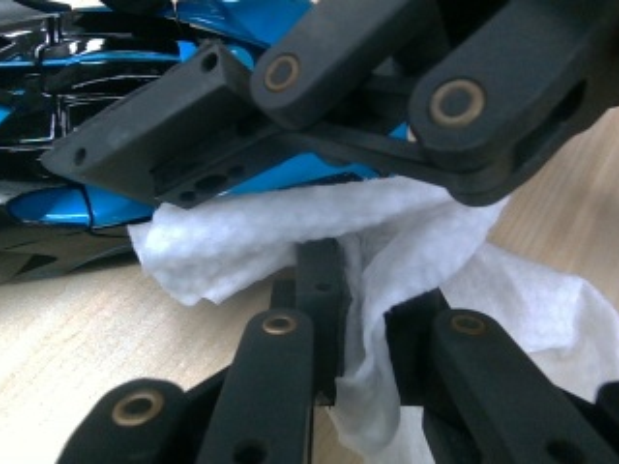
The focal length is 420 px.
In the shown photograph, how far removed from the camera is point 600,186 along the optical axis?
152 millimetres

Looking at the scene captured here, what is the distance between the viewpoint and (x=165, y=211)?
88 mm

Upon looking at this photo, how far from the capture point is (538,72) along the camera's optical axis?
0.127 ft

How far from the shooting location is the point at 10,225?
0.08m

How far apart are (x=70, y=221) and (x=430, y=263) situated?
70 mm

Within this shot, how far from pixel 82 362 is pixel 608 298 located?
0.15 metres

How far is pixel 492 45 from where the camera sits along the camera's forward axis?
0.04 meters

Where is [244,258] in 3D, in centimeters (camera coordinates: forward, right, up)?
(8.7, -1.3, -0.5)

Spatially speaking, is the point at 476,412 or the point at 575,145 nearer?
the point at 476,412

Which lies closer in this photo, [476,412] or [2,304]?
[476,412]

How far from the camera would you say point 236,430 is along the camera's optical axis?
0.138 ft

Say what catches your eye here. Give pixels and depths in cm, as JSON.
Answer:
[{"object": "crumpled white wipe", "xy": [325, 227], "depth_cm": 8.3}]

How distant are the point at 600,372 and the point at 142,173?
0.12m

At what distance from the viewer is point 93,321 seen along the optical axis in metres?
0.10

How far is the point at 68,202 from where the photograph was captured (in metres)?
0.08

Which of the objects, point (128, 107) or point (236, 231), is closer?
point (128, 107)

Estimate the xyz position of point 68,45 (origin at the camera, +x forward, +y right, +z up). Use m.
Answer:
(0.087, -0.050, 0.039)
